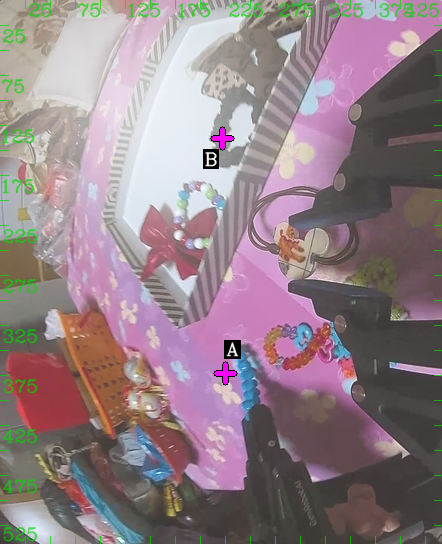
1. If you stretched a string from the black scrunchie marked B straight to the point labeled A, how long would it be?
It's about 23.6 centimeters.
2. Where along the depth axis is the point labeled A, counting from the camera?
It's 24.1 centimeters away.
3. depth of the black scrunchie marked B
Roughly 17.3 centimeters from the viewpoint.
